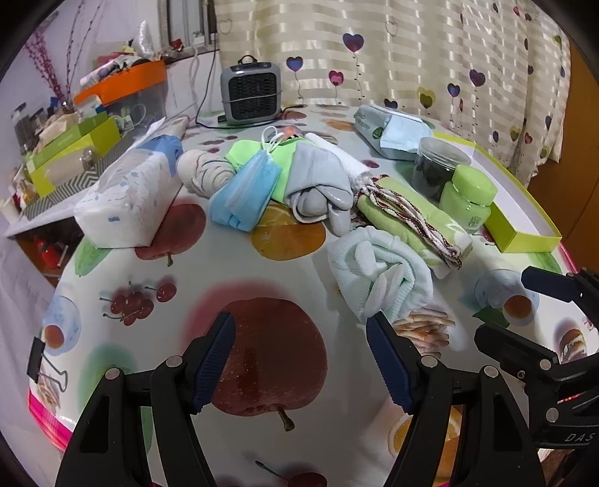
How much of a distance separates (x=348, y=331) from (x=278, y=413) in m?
0.07

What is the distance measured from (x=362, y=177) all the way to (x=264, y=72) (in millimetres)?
315

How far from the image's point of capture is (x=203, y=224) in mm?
213

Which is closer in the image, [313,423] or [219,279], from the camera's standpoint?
[313,423]

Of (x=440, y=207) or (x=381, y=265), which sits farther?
(x=440, y=207)

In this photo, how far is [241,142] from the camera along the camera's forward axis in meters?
0.24

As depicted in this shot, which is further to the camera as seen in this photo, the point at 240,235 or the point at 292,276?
the point at 240,235

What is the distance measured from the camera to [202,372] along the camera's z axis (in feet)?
0.23

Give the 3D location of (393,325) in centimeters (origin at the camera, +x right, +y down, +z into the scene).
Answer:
(6.4, 4.8, 14.3)

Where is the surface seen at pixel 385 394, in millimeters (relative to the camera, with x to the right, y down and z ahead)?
(52, 84, 114)

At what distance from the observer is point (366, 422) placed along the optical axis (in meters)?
0.10

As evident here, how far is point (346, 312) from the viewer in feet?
0.50

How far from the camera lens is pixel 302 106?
52.2 centimetres

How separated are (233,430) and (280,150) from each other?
0.26m

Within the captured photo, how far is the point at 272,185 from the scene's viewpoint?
21.5 centimetres

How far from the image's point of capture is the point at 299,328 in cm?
14.5

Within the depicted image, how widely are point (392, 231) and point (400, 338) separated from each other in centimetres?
11.6

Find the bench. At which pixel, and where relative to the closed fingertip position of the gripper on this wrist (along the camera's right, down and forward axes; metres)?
(262, 270), offset (-0.028, -0.023, 0.045)
